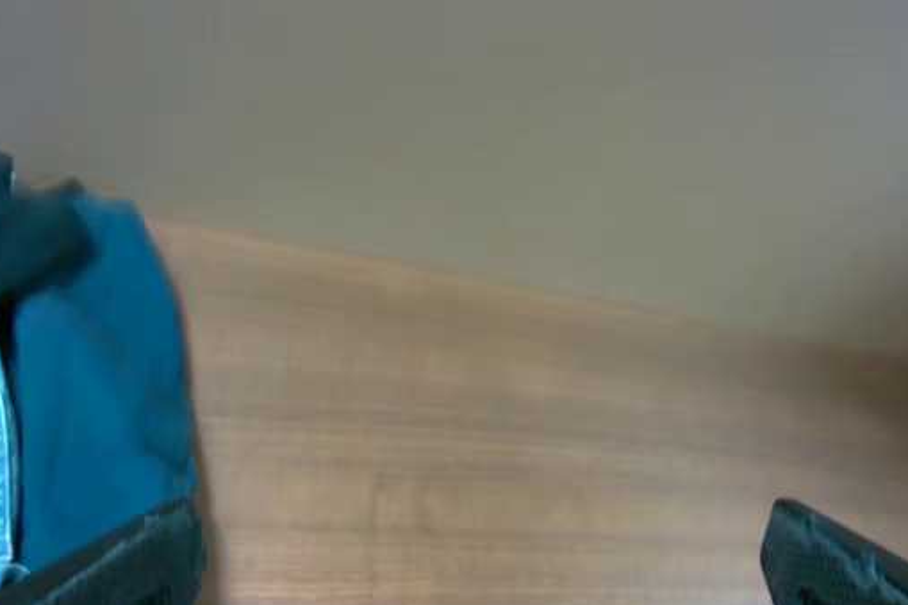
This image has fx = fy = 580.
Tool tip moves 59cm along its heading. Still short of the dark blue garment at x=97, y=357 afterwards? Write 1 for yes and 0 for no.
0
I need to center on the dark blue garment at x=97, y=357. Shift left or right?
Left.
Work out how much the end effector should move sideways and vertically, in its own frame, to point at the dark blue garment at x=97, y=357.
Left 24.0cm; down 10.3cm.
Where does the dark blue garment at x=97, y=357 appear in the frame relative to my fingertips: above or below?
Above.
